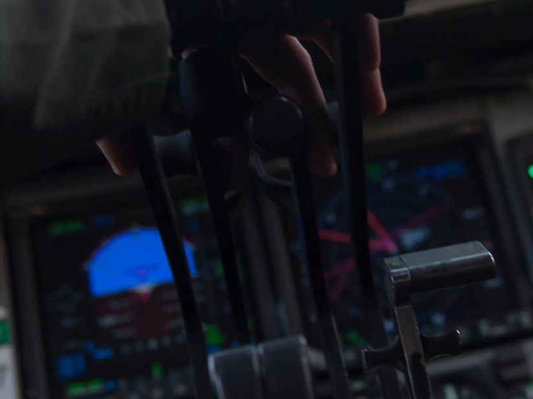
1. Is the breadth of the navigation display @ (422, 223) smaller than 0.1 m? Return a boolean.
False
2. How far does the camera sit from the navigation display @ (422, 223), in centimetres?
101.0 cm.
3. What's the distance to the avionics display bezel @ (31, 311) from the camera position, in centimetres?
97.8 cm.
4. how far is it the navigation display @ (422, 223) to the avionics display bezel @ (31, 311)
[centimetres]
32.9 cm.
